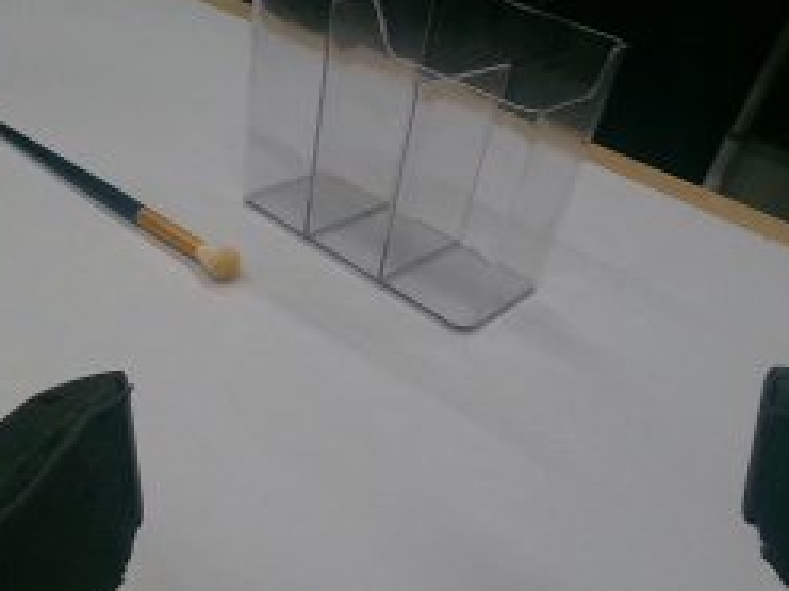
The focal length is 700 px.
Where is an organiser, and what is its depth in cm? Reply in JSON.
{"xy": [432, 91], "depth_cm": 22.4}
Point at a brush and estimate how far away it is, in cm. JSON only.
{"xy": [215, 257], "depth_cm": 25.7}
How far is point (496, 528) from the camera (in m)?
0.192
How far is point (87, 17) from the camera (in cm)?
47.3
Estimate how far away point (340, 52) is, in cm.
24.4
